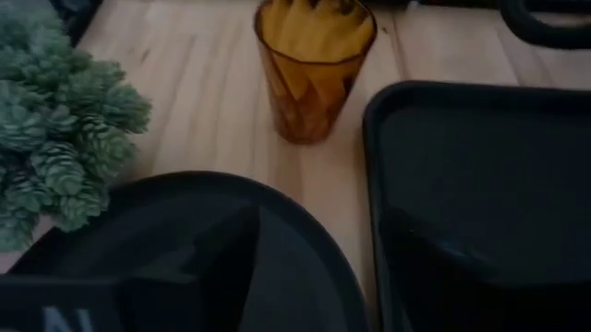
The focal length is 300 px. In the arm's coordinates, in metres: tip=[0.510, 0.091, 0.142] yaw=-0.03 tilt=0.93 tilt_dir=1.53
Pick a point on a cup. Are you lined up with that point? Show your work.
Cup: pixel (315, 32)
Spot straight below the gripper: (310, 293)
Offset right in the image ≈ 0.005 m
Offset up in the image ≈ 0.190 m
Image right, in the arm's axes = (cos(yaw), sin(yaw)) = (cos(-0.03), sin(-0.03)) = (1.000, -0.030)
Image up, in the arm's axes = (-sin(yaw), cos(yaw)) = (0.030, 1.000)
Move = offset right · image right + offset up · image up = 0.005 · (1.000, -0.030) + 0.190 · (0.030, 1.000) = (0.011, 0.190) m
Target = tip + move = (0.510, 0.091) + (0.011, 0.190) = (0.521, 0.281) m
Length of the move = √(0.011² + 0.190²) = 0.190 m
Lined up (within 0.02 m)? 0.190 ≥ 0.02, so no
